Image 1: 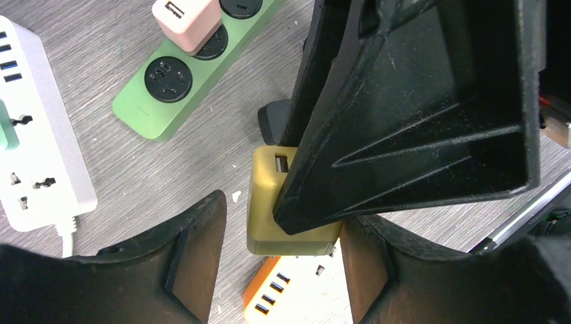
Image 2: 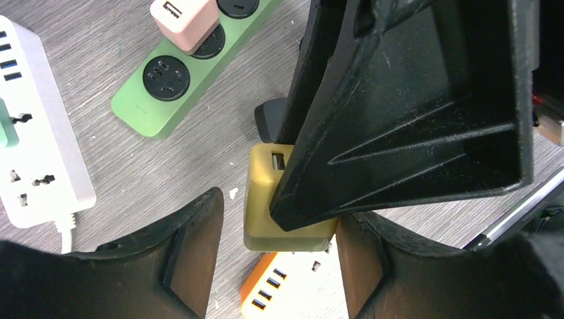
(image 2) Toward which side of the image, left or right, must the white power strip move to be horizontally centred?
Right

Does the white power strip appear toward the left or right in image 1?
Left

